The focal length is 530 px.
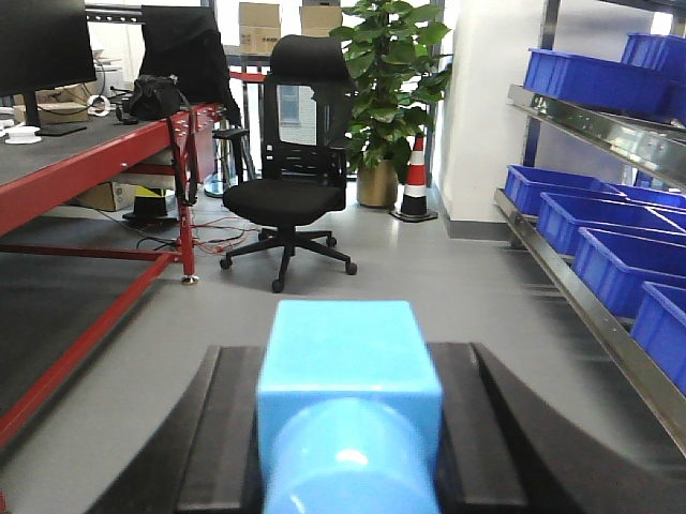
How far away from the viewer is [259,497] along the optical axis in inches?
3.22

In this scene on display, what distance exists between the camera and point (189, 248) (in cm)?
237.9

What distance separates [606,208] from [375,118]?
4.257ft

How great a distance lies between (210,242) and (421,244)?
43.94 inches

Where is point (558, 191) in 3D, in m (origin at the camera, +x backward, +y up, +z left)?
(-2.331, 0.212, -0.952)

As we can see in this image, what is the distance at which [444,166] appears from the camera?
10.209ft

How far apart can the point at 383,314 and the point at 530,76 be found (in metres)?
2.352

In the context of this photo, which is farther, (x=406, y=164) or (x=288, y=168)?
(x=406, y=164)

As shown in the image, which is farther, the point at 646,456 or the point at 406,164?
the point at 406,164

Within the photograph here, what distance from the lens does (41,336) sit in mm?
1991

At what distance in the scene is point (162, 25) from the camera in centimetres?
230.8

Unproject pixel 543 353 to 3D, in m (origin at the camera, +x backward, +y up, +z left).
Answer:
(-1.961, -0.418, -0.746)

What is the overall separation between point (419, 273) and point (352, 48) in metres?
1.361

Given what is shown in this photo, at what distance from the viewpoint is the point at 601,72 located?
6.432 ft

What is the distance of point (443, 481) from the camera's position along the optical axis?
0.271ft

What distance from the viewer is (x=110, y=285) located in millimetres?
2358

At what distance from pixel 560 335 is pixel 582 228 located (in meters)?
0.487

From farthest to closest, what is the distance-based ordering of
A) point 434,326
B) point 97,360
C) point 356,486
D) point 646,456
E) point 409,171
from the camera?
point 409,171
point 434,326
point 97,360
point 646,456
point 356,486

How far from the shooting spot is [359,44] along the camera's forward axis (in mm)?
2996

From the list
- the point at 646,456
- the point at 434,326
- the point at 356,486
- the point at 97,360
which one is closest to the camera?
the point at 356,486

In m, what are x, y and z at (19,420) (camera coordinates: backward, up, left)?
(-1.415, -0.474, 0.836)

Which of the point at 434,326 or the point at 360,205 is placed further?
the point at 360,205

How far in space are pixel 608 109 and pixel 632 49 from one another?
0.490 meters
